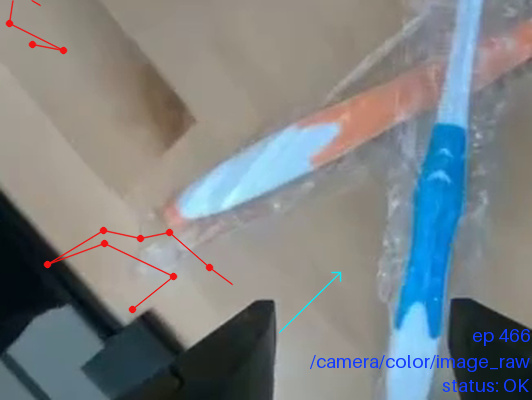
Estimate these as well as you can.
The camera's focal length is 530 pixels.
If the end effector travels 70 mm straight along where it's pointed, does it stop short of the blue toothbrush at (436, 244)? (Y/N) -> N
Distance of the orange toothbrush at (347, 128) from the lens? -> 140 mm or so.
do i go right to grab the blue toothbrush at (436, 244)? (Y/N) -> Y
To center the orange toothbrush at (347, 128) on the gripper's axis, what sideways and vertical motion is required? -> 0 mm to the left and 32 mm up to line up with the orange toothbrush at (347, 128).
